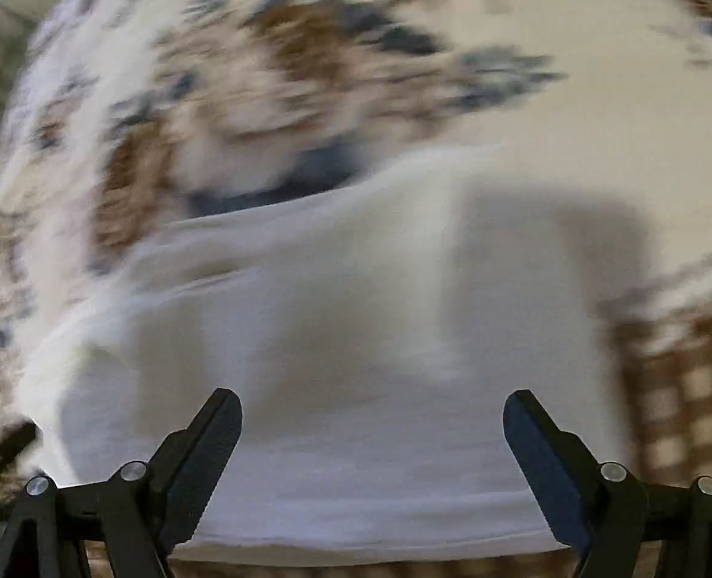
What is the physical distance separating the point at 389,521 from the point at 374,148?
258 millimetres

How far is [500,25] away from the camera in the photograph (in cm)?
23.1

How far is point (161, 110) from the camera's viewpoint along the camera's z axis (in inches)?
14.46

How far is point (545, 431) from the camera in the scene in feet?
0.273

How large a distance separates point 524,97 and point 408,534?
0.308m

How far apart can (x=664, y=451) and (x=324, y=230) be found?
269 millimetres

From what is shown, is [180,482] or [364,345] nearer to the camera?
[180,482]

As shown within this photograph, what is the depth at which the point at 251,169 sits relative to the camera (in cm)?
29.4

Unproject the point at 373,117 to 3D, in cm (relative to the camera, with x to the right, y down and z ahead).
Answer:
(1.3, -12.9, 26.0)

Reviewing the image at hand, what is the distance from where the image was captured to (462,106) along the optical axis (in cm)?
23.6

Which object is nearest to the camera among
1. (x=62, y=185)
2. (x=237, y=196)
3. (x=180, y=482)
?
(x=180, y=482)

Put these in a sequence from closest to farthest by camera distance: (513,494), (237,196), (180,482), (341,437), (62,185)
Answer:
(180,482) < (513,494) < (341,437) < (237,196) < (62,185)

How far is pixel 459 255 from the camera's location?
0.685ft

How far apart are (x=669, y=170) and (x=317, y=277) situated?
25.3 cm

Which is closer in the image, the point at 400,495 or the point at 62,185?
the point at 400,495

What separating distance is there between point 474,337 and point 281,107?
246 millimetres

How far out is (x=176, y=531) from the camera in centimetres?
6.3

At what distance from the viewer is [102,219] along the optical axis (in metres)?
0.373

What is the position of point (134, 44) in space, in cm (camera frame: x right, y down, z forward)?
(-37.9, -41.1, 44.5)

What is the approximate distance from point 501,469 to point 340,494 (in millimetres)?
108

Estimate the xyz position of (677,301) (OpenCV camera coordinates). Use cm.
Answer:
(20.1, 0.8, 17.0)

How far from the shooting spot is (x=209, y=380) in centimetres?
26.6

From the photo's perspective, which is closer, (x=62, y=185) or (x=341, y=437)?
(x=341, y=437)
